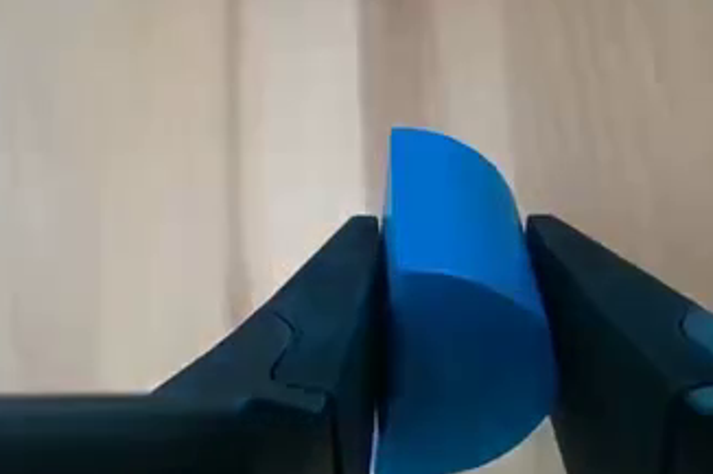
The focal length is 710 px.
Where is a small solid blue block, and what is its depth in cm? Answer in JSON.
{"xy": [473, 374], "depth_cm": 8.3}
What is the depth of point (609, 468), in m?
0.07
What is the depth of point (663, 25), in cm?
21.4
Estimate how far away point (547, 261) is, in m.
0.09
